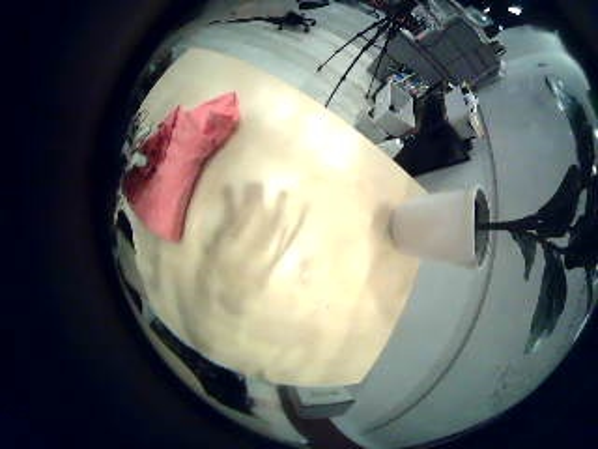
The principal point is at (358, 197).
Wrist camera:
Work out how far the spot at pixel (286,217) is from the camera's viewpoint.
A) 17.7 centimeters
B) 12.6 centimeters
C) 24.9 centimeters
C) 24.9 centimeters
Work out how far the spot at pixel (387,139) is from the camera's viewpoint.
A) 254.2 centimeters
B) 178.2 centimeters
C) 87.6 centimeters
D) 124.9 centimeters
D) 124.9 centimeters
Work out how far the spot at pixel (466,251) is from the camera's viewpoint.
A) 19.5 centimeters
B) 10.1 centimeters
A) 19.5 centimeters
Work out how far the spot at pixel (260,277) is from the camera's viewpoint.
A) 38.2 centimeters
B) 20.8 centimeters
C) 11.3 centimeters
B) 20.8 centimeters
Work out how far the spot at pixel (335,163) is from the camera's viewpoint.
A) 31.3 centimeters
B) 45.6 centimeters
A) 31.3 centimeters
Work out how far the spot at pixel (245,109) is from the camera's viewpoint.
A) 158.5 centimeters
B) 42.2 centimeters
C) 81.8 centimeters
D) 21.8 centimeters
D) 21.8 centimeters
